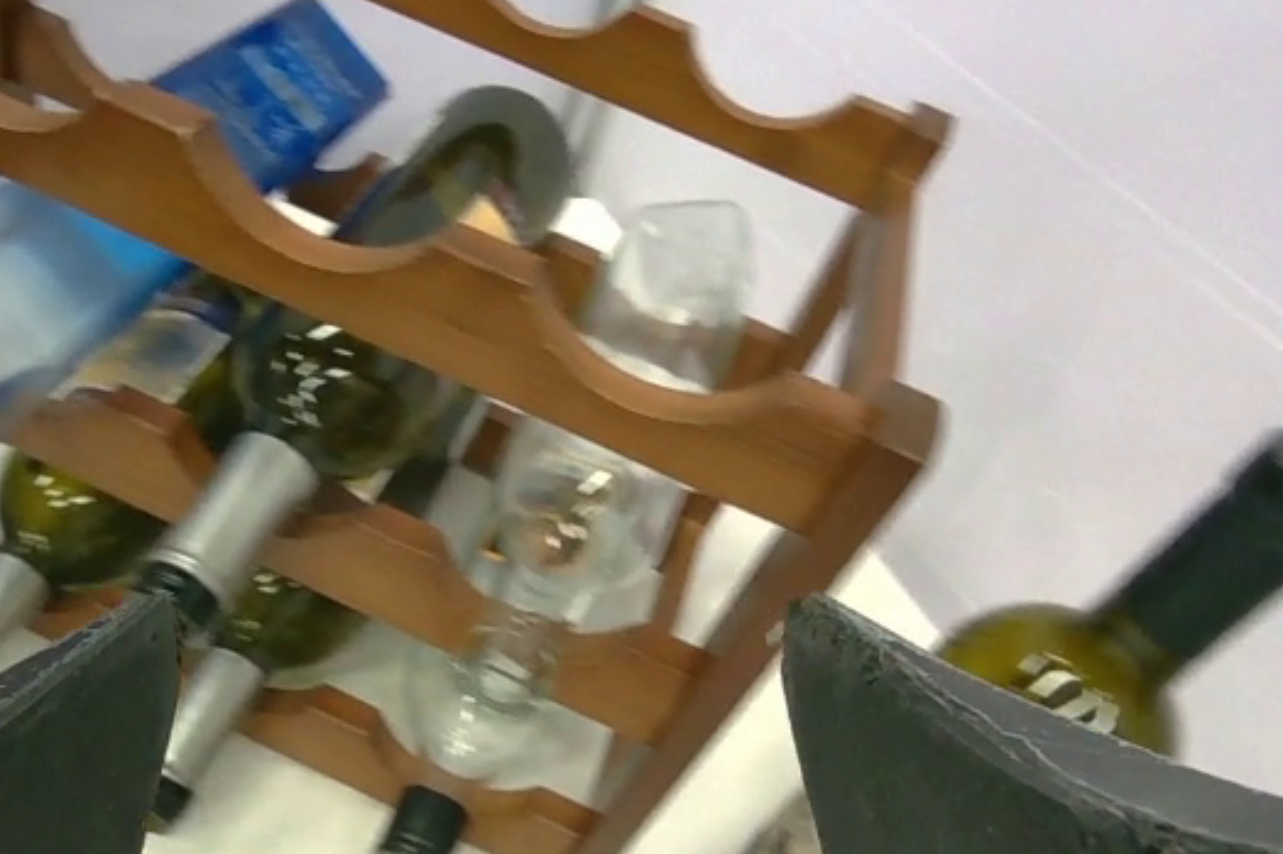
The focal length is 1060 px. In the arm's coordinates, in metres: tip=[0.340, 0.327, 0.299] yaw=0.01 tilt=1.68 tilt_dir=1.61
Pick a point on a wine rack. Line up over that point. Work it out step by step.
Wine rack: at (801, 449)
Going straight down, the gripper lands: below the picture
Gap right in the picture ≈ 0.094 m
Gap up in the picture ≈ 0.102 m
Picture right, in the arm's axes = (cos(yaw), sin(yaw)) = (cos(0.01), sin(0.01)) = (1.000, 0.010)
Picture up, in the arm's axes = (-sin(yaw), cos(yaw)) = (-0.010, 1.000)
Move = gap right * picture right + gap up * picture up = 0.094 * (1.000, 0.010) + 0.102 * (-0.010, 1.000) = (0.093, 0.103) m
Target = tip + move = (0.340, 0.327) + (0.093, 0.103) = (0.433, 0.430) m
Length of the move = sqrt(0.093^2 + 0.103^2) = 0.139 m
Lined up before the move (within 0.02 m)? 0.139 >= 0.02, so no
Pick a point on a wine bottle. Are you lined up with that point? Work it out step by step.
Wine bottle: at (1088, 661)
Going straight down, the gripper lands: below the picture
Gap right in the picture ≈ 0.195 m
Gap up in the picture ≈ 0.081 m
Picture right, in the arm's axes = (cos(yaw), sin(yaw)) = (cos(0.01), sin(0.01)) = (1.000, 0.010)
Picture up, in the arm's axes = (-sin(yaw), cos(yaw)) = (-0.010, 1.000)
Move = gap right * picture right + gap up * picture up = 0.195 * (1.000, 0.010) + 0.081 * (-0.010, 1.000) = (0.194, 0.083) m
Target = tip + move = (0.340, 0.327) + (0.194, 0.083) = (0.534, 0.410) m
Length of the move = sqrt(0.194^2 + 0.083^2) = 0.211 m
Lined up (within 0.02 m)? 0.211 >= 0.02, so no
